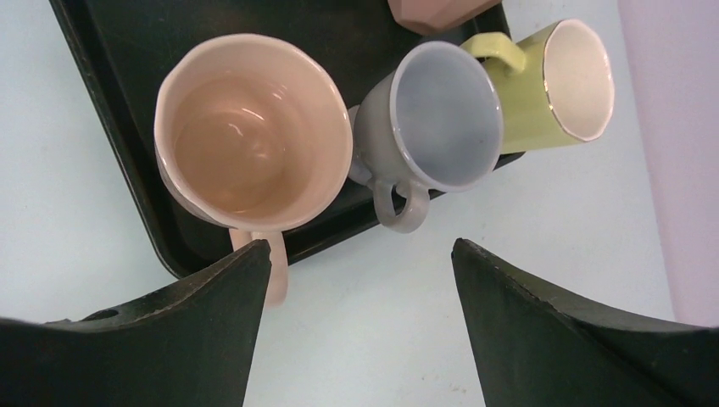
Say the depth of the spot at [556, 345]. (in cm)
It's 7.1 centimeters away.
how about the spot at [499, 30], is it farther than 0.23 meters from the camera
Yes
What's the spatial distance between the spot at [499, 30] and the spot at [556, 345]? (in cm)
It's about 34.9 centimeters.
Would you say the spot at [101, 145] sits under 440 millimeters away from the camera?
Yes
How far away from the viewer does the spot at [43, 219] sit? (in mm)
The camera is 190 millimeters from the spot at [43, 219].
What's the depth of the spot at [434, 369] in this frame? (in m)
That's 0.313 meters.
